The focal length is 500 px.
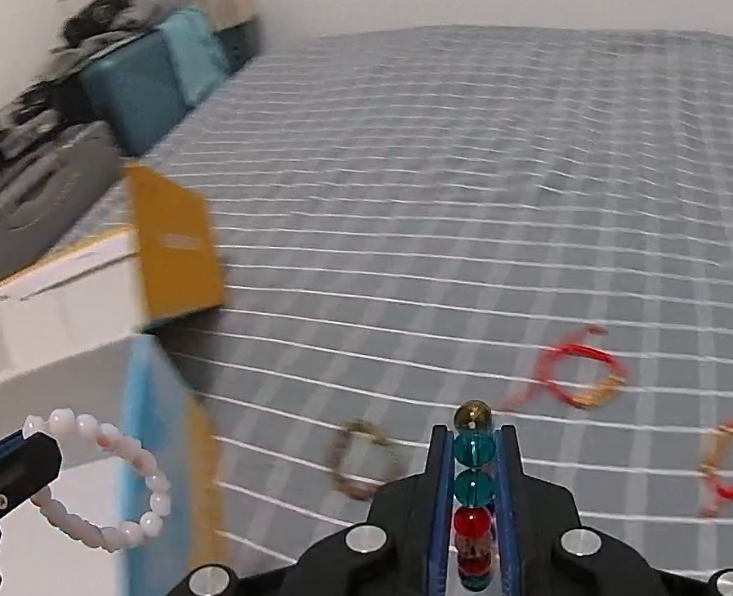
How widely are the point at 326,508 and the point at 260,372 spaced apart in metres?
0.154

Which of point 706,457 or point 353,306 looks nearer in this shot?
point 706,457

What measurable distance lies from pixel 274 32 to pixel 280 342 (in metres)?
1.099

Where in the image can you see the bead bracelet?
[474,482]

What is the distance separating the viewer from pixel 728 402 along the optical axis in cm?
30.2

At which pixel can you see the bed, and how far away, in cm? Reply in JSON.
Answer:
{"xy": [629, 196], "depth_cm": 53.9}

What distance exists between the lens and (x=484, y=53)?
91.5 cm

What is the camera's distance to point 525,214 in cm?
55.0

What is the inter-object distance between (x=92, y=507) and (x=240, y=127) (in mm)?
774

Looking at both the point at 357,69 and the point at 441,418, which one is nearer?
the point at 441,418

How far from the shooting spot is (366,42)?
108.0 centimetres

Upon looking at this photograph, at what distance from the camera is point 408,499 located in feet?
0.286

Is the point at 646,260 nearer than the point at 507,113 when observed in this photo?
Yes

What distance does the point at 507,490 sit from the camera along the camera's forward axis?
86mm

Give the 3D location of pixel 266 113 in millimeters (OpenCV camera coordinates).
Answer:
(-216, -372, 971)

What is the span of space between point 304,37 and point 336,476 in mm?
1204

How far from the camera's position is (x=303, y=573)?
67 mm

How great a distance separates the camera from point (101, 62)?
36.12 inches

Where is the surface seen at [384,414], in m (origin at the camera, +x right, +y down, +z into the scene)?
(0.012, 0.089, 0.381)
